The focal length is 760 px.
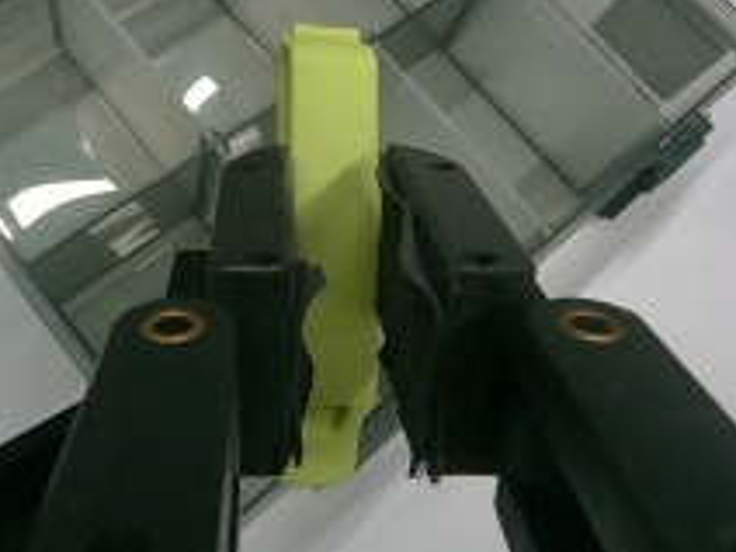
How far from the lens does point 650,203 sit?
0.802 ft

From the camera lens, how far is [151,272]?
0.19 metres

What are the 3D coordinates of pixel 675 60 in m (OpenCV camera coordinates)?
(0.091, -0.065, 0.234)

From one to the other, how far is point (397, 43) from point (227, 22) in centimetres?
5.6

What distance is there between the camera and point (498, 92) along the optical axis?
233 mm

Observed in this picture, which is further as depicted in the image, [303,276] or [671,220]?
[671,220]

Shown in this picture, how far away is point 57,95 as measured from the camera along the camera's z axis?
0.651 feet

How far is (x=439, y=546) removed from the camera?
0.19m

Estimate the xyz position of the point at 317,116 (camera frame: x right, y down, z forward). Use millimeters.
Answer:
(-7, -21, 96)

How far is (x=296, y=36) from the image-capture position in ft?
0.32

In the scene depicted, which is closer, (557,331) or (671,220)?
(557,331)

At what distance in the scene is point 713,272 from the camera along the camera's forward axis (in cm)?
24.3

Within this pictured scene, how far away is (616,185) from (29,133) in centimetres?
15.3

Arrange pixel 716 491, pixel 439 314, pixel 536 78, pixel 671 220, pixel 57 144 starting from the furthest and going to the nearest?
pixel 671 220 > pixel 536 78 > pixel 57 144 > pixel 439 314 > pixel 716 491

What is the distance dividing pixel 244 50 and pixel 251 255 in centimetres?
15.8

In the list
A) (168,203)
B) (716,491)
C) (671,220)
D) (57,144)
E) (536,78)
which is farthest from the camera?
(671,220)

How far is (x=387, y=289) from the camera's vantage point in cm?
9.7

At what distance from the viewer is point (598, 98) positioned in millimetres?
207

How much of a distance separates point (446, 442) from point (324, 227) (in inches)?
1.23

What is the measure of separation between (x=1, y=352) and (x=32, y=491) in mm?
122

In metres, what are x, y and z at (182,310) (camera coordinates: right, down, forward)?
(-0.018, 0.003, 0.073)

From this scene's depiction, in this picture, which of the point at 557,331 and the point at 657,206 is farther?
the point at 657,206

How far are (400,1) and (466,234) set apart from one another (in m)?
0.17
